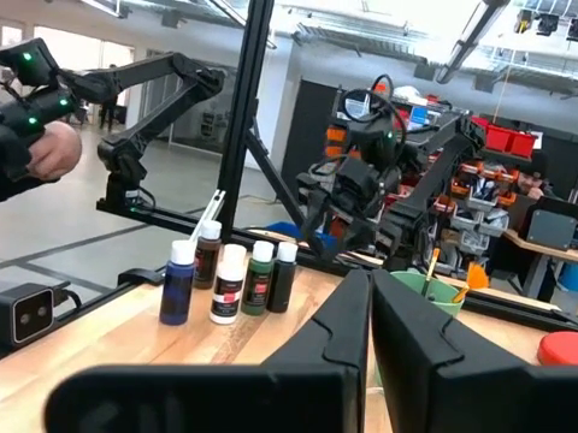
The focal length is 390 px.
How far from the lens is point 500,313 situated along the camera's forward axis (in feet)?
2.23

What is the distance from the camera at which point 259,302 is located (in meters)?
0.54

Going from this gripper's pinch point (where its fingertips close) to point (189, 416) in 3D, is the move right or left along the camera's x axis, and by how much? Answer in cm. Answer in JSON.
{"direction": "left", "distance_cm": 3.1}

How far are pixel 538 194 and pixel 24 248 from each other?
3141 millimetres

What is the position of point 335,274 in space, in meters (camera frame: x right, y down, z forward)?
(0.091, 0.112, 0.749)

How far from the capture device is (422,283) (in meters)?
0.45

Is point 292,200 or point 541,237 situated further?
point 541,237

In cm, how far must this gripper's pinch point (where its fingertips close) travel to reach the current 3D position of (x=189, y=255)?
39.1

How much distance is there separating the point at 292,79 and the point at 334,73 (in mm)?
502

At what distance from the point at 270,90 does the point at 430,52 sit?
6.179 ft

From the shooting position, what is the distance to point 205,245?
0.58 metres

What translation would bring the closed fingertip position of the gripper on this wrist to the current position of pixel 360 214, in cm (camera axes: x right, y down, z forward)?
(8.3, -2.2, 45.3)

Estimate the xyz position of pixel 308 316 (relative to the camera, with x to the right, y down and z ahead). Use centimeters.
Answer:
(3.0, 14.5, 56.5)

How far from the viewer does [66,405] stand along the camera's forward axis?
0.04 meters

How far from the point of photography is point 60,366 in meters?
0.39

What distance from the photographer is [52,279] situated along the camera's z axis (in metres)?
2.35

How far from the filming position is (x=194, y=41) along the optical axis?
4.71m

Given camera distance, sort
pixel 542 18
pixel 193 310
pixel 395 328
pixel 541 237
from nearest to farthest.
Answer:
pixel 395 328, pixel 193 310, pixel 541 237, pixel 542 18

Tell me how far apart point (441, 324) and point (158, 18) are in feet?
17.69

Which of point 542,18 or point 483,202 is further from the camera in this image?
point 542,18

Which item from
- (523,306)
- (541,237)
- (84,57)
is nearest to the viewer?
(523,306)

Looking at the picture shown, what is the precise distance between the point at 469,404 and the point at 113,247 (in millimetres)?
3185

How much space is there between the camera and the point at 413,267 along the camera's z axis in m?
0.74

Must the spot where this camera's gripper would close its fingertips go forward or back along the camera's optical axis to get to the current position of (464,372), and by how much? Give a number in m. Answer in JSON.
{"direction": "back", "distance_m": 0.055}

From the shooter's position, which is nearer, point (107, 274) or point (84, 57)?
point (107, 274)

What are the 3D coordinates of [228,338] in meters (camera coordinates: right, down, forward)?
(-0.071, 0.146, 0.476)

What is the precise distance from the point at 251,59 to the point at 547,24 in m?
4.12
